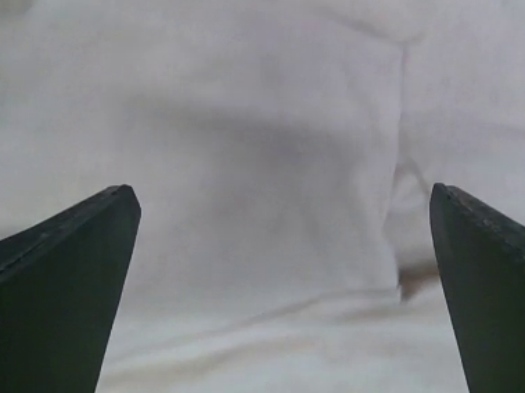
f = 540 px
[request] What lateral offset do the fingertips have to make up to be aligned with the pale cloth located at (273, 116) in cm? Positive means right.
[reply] -0.7
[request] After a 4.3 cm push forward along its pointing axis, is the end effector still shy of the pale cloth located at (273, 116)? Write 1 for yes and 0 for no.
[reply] 1
